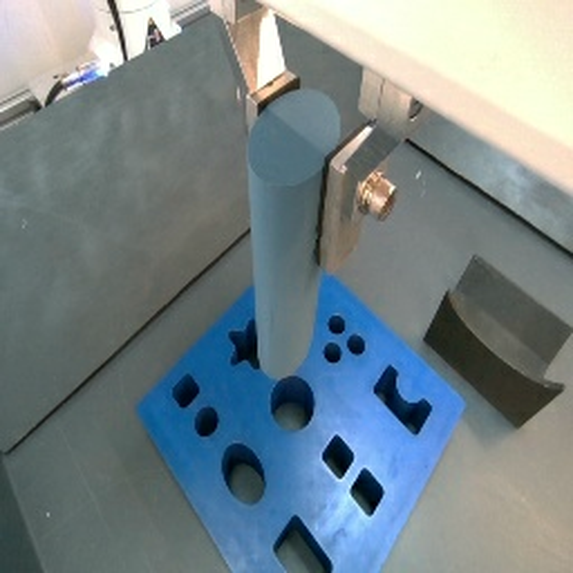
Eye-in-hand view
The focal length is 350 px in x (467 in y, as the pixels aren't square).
The distance between the lens and the spot at [524, 202] is 499 millimeters.
In this photo, of the spot at [54, 417] and the spot at [343, 204], the more distant one is the spot at [54, 417].
The camera sees the peg at pixel [287, 224] at a depth of 120 millimeters.
Ranking the spot at [265, 48] and the spot at [215, 504] by depth, the farther comes out as the spot at [215, 504].
The distance between the lens and the spot at [289, 260] is 130 millimeters.
The distance between the lens and the spot at [352, 233] is 135 millimeters.
The straight-line distance between the spot at [352, 233] and the spot at [343, 204] is 20 millimeters.
distance from the spot at [54, 417] to the peg at pixel [287, 224] is roughly 383 millimeters
